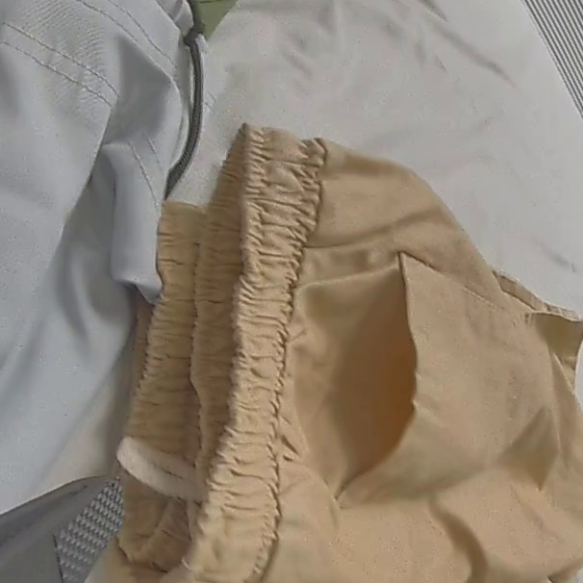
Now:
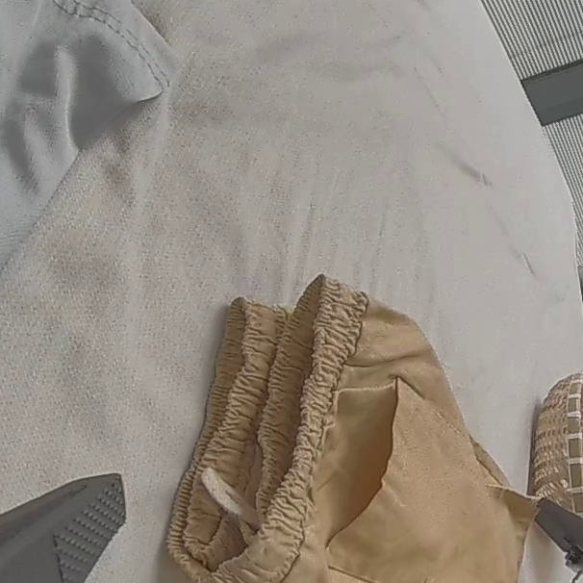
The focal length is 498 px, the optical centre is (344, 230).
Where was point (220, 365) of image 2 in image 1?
hidden
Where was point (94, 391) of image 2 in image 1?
hidden
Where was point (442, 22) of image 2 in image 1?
[523, 98]
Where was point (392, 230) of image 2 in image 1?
hidden
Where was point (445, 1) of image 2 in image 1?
[525, 73]
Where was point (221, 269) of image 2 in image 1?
hidden
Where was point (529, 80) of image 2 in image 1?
out of view
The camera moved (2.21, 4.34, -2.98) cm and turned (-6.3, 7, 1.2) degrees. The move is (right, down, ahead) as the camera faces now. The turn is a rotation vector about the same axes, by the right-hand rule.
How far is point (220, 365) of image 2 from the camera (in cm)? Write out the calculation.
In image 1: hidden, so can't triangulate
Depth by eye ≈ 24.1 cm
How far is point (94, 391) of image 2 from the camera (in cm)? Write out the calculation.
In image 1: hidden, so can't triangulate
Depth by eye ≈ 18.4 cm
